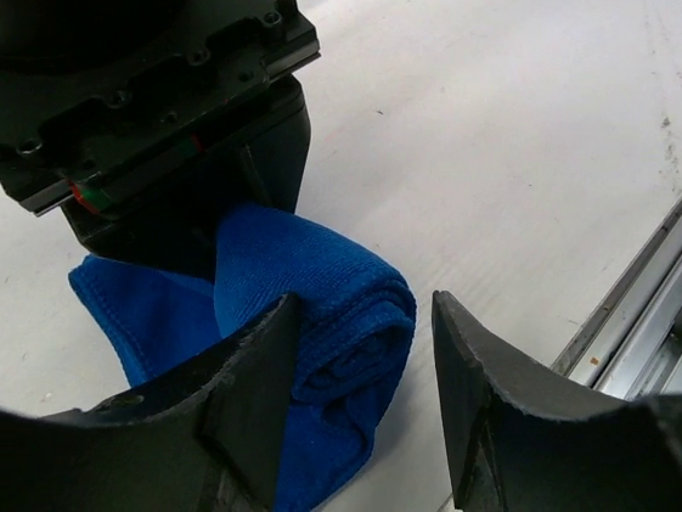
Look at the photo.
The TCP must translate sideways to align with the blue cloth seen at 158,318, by 9 cm left.
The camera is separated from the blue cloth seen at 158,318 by 20 cm.
